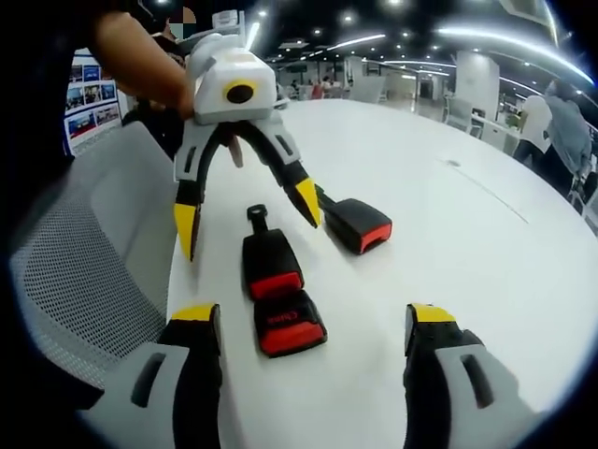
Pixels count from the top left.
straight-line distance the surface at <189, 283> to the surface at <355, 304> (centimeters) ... 17.6
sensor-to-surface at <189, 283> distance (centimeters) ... 18.4
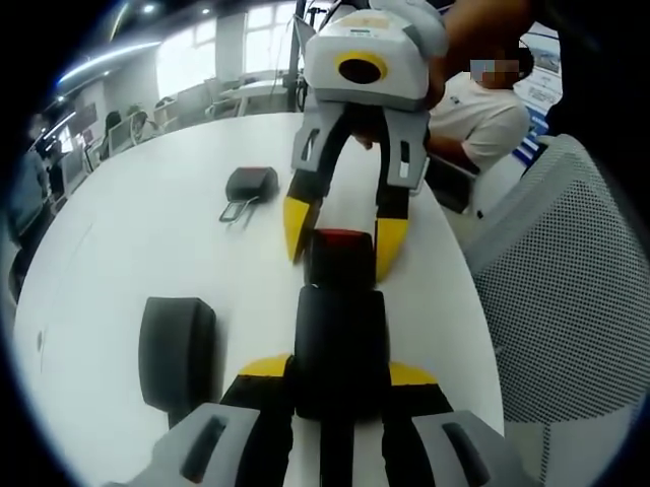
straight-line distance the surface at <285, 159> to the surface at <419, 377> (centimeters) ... 30.6
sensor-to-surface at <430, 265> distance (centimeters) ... 17.7
